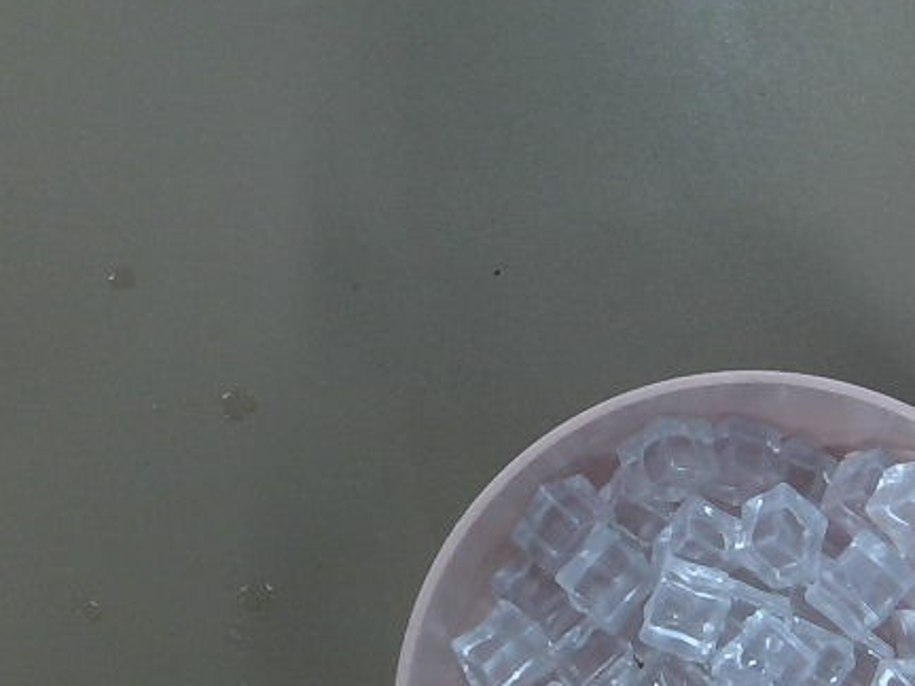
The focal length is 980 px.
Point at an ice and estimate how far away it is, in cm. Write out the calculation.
Position in the image: (505, 651)
Edge pixels: (476, 627), (534, 685)
Span in the image = √((534 − 476)² + (685 − 627)²) = 82 px
Actual span ≈ 2.6 cm
Depth = focal length × actual span ÷ span in the image = 980 × 2.6 ÷ 82 = 31.1 cm
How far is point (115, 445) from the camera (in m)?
0.381
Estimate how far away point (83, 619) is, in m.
0.382
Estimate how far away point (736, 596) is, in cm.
29.8
